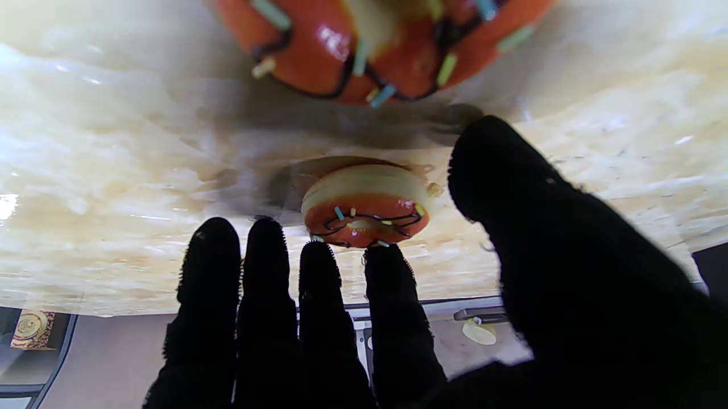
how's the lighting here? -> bright, with glare on the surface
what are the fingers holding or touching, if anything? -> maybe just touching the middle donut
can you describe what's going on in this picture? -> black fingers are reaching over a shiny, cream-coloured marbled surface. there are two donuts with reddish-orange icing, dark drizzle and colourful sprinkles, one near the middle and one cut off by the top edge. some background items show along the bottom of the photo.
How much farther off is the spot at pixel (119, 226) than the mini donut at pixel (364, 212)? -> 4.7 cm
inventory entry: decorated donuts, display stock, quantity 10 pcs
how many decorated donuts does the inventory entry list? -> the entry lists 10 pcs.
